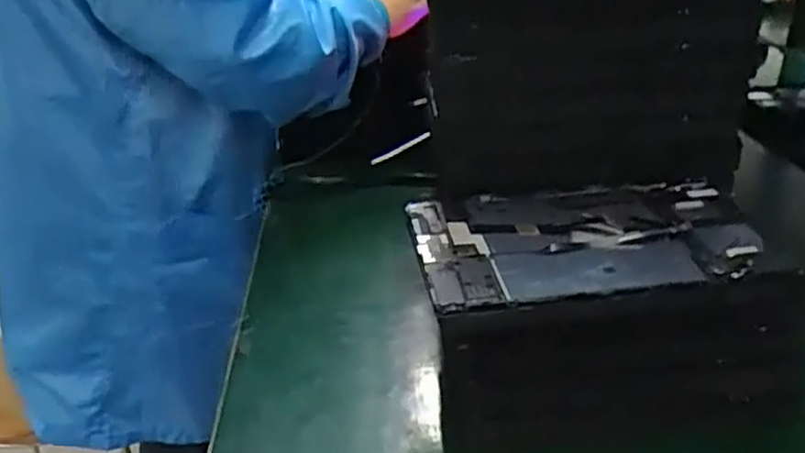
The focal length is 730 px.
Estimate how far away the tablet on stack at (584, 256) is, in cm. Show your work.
Edges: (419, 260), (749, 224)
Real size ≈ 22.9 cm
Size in the image = √((749 − 419)² + (260 − 224)²) = 332 px
Distance = focal length × real size ÷ size in the image = 730 × 22.9 ÷ 332 = 50.4 cm
